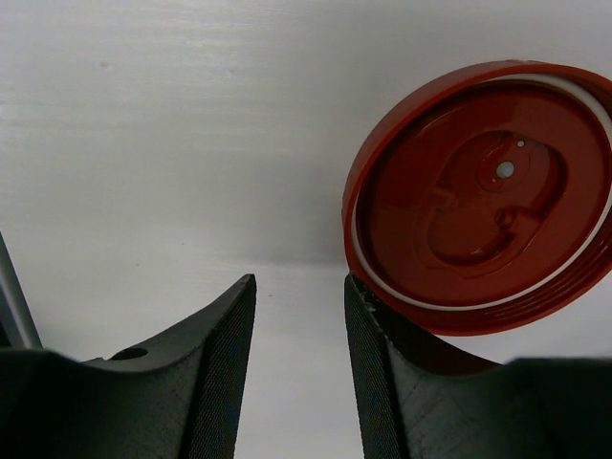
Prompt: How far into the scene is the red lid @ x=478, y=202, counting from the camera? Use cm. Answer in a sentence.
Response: The estimated depth of the red lid @ x=478, y=202 from the camera is 15.3 centimeters.

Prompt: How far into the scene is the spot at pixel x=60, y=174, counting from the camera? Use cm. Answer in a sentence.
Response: The estimated depth of the spot at pixel x=60, y=174 from the camera is 15.1 centimeters.

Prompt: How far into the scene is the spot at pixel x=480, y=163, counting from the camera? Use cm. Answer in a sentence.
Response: The estimated depth of the spot at pixel x=480, y=163 from the camera is 14.4 centimeters.

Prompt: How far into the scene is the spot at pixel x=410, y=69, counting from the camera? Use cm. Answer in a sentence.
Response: The estimated depth of the spot at pixel x=410, y=69 from the camera is 13.2 centimeters.

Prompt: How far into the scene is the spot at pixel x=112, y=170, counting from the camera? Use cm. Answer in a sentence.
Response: The estimated depth of the spot at pixel x=112, y=170 from the camera is 15.0 centimeters.

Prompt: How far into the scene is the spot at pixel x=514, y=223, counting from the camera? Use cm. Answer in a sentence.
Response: The estimated depth of the spot at pixel x=514, y=223 from the camera is 15.6 centimeters.

